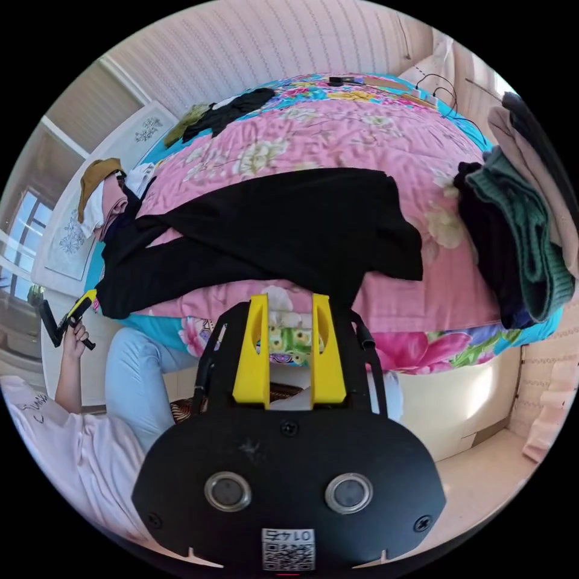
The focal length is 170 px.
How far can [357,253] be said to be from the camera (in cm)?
20.1

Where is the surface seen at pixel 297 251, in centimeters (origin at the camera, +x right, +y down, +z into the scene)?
(1.3, -5.9, 22.1)

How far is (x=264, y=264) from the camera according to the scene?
0.23m

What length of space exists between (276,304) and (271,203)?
167mm

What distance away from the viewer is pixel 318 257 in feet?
0.70

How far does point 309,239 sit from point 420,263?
0.16 metres

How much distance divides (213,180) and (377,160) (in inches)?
14.99

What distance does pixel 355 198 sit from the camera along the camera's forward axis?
0.688 ft

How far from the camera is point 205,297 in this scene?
263mm

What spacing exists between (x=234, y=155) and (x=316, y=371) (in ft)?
1.75

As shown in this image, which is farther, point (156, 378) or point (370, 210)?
point (156, 378)

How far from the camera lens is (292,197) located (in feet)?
0.80

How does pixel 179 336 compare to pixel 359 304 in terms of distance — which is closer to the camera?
pixel 359 304

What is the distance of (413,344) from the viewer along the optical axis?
0.578 feet

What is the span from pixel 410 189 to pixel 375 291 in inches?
7.57

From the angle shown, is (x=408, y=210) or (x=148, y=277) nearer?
(x=408, y=210)

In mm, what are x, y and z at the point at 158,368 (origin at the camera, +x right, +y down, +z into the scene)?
(-350, 197, 357)

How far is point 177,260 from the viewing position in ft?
0.95

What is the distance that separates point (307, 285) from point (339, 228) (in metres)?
0.09

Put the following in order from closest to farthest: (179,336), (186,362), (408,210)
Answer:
(408,210)
(179,336)
(186,362)

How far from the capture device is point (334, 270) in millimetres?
206

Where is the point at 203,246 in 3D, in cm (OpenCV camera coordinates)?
(-15.0, -8.7, 27.6)

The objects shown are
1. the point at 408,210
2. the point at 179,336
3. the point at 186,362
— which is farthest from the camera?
the point at 186,362
